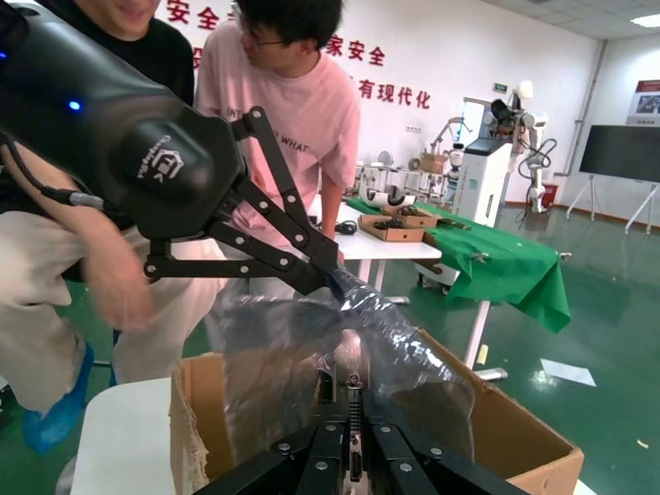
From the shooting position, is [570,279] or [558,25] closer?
[570,279]

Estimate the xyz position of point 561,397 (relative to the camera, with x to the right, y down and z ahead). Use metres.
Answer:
(1.132, 0.729, 1.975)

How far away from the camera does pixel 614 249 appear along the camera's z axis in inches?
204.50

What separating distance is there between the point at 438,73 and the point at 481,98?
90.3cm

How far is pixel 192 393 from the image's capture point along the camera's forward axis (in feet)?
1.426

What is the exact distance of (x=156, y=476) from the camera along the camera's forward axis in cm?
47.5

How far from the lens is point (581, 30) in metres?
6.645

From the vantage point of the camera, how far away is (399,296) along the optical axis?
9.904 feet

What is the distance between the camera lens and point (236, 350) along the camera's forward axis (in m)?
0.186

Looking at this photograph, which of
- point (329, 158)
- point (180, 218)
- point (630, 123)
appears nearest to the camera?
point (180, 218)

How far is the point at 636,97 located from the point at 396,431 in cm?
795.4

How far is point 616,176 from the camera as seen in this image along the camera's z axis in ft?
20.485

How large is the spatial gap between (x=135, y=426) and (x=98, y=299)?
20.3cm

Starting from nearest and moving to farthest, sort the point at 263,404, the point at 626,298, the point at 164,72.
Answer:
the point at 263,404 < the point at 164,72 < the point at 626,298

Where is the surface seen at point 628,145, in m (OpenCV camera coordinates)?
(4.424, -1.555, 5.961)

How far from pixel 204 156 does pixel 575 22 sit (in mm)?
8216

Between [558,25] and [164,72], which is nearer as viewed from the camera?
[164,72]

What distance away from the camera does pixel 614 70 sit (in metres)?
6.410

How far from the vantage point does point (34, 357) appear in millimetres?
823

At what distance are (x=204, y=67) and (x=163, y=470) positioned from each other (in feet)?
2.828

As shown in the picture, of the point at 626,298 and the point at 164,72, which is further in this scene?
the point at 626,298

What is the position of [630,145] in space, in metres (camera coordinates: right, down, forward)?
(4.443, -1.551, 5.945)

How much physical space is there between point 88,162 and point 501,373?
7.328ft
